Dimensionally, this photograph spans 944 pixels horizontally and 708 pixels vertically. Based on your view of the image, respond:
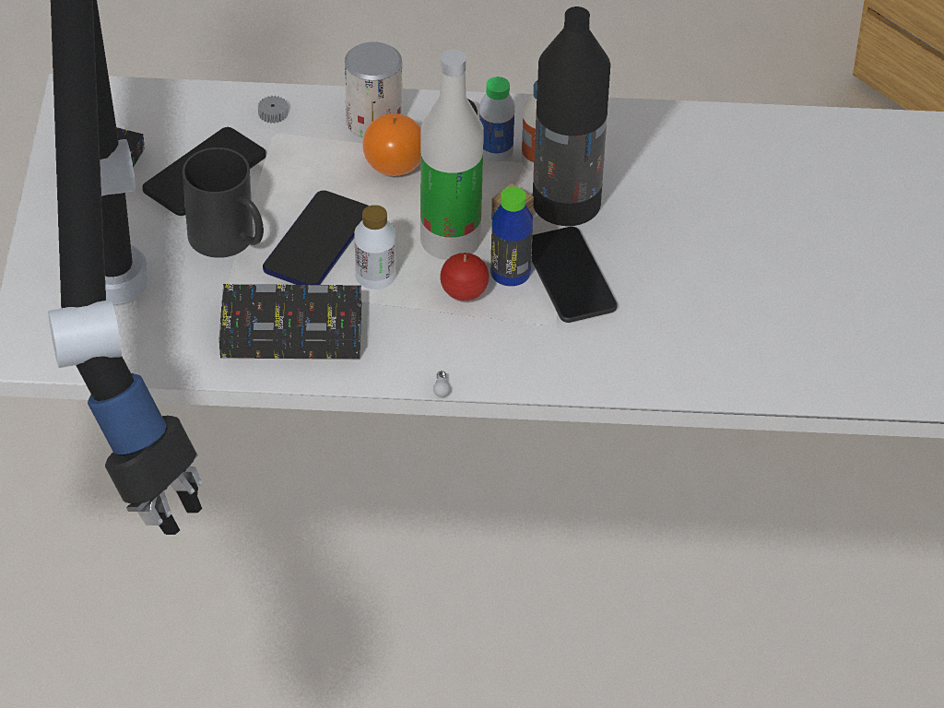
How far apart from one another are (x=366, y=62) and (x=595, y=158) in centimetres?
33.6

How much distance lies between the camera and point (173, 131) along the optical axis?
3.628m

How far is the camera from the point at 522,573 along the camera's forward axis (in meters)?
4.238

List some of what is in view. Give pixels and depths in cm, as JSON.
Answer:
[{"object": "can", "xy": [371, 84], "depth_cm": 354.9}]

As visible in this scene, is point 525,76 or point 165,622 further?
point 525,76

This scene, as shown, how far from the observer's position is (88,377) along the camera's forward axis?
295.6 centimetres

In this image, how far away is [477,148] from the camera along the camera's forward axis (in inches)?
132.12

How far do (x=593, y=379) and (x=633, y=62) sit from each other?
180.2 cm

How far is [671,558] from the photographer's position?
13.989 feet

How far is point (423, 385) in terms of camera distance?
10.925ft

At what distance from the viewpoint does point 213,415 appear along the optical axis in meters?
4.448

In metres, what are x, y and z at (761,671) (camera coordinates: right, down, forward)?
(0.430, 0.471, 4.120)

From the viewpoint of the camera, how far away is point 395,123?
3534 millimetres

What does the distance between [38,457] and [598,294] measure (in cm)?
129.3

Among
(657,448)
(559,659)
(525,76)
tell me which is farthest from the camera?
(525,76)

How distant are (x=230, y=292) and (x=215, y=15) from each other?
6.004 feet

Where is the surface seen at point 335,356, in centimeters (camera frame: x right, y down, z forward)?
(-16.5, 0.3, 335.3)

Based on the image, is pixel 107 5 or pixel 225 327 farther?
pixel 107 5
